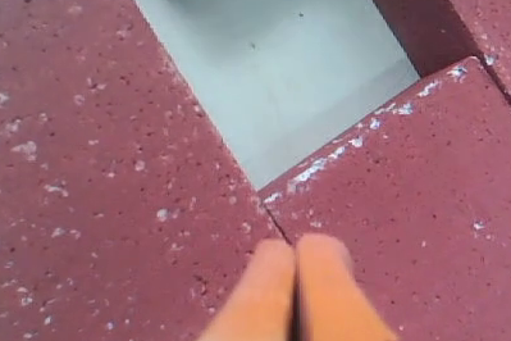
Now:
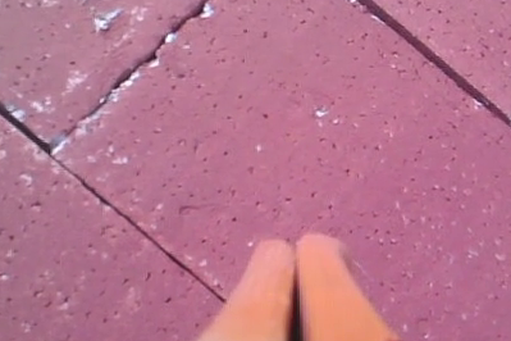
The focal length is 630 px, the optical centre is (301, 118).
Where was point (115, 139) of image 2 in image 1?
[316, 204]
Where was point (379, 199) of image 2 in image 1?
[509, 317]
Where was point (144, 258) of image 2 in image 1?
hidden
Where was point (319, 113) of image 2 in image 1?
[477, 226]
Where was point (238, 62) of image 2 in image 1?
[423, 162]
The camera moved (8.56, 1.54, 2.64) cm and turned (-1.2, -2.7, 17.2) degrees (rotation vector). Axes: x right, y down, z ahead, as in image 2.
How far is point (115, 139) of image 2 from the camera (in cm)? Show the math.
In image 1: (316, 204)
Lens distortion: small
Without the rotation = (316, 204) rotated by (1.2, 2.7, -17.2) degrees = (368, 178)
Disparity in x = 368 - 115 = 253 px
Pixels from centre = 368 - 301 = 67 px
Depth = (focal length · move right - pixels from centre · move ahead) / disparity = (630 · 8.56 - 67 · 2.64) / 253 = (5392.8 - 176.88) / 253 = 5215.92 / 253 = 20.6 cm
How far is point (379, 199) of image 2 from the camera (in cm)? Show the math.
In image 1: (509, 317)
Lens distortion: small
Without the rotation = (509, 317) rotated by (1.2, 2.7, -17.2) degrees = (590, 231)
Disparity in x = 590 - 379 = 211 px
Pixels from centre = 590 - 301 = 289 px
Depth = (focal length · move right - pixels from centre · move ahead) / disparity = (630 · 8.56 - 289 · 2.64) / 211 = (5392.8 - 762.96) / 211 = 4629.84 / 211 = 21.9 cm
